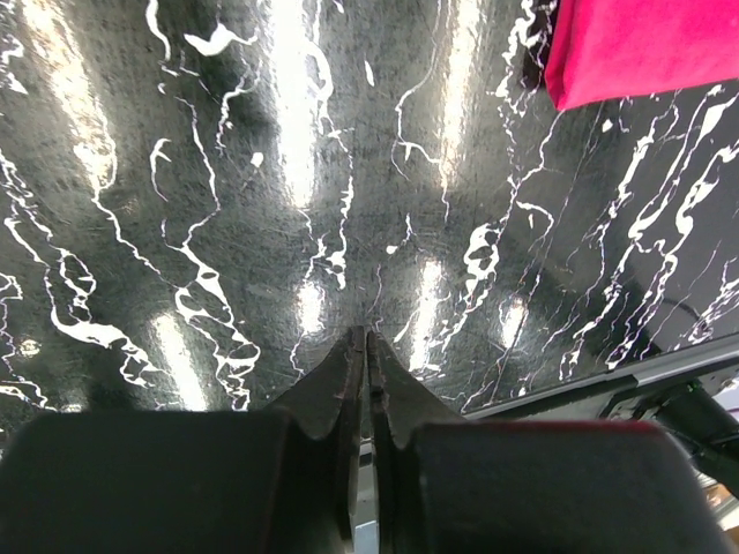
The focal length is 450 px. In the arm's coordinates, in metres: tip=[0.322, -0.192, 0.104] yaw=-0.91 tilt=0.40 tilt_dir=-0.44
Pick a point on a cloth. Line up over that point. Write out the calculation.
Cloth: pixel (617, 49)
Spot straight below the gripper: (300, 205)
Gap right in the image ≈ 0.139 m
Gap up in the image ≈ 0.066 m
Image right, in the arm's axes = (cos(yaw), sin(yaw)) = (cos(-0.91), sin(-0.91)) = (0.614, -0.790)
Image up, in the arm's axes = (-sin(yaw), cos(yaw)) = (0.790, 0.614)
Move = gap right * image right + gap up * image up = 0.139 * (0.614, -0.790) + 0.066 * (0.790, 0.614) = (0.137, -0.069) m
Target = tip + move = (0.322, -0.192) + (0.137, -0.069) = (0.459, -0.261) m
Length of the move = sqrt(0.137^2 + (-0.069)^2) = 0.153 m
Already lined up (within 0.02 m)? 0.153 >= 0.02, so no
